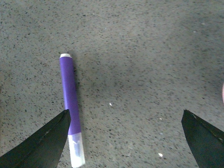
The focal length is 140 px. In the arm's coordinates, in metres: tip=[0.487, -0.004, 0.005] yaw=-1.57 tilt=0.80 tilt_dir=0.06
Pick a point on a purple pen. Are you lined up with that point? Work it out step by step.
Purple pen: at (70, 101)
Spot straight below the gripper: (121, 119)
Offset right in the picture ≈ -0.060 m
Offset up in the picture ≈ 0.018 m
Picture right, in the arm's axes = (cos(yaw), sin(yaw)) = (cos(-1.57), sin(-1.57)) = (0.001, -1.000)
Picture up, in the arm's axes = (-sin(yaw), cos(yaw)) = (1.000, 0.001)
Move = offset right × picture right + offset up × picture up = -0.060 × (0.001, -1.000) + 0.018 × (1.000, 0.001) = (0.018, 0.060) m
Target = tip + move = (0.487, -0.004) + (0.018, 0.060) = (0.505, 0.056) m
Distance to move = √(0.018² + 0.060²) = 0.063 m
Lined up (within 0.02 m)? 0.063 ≥ 0.02, so no
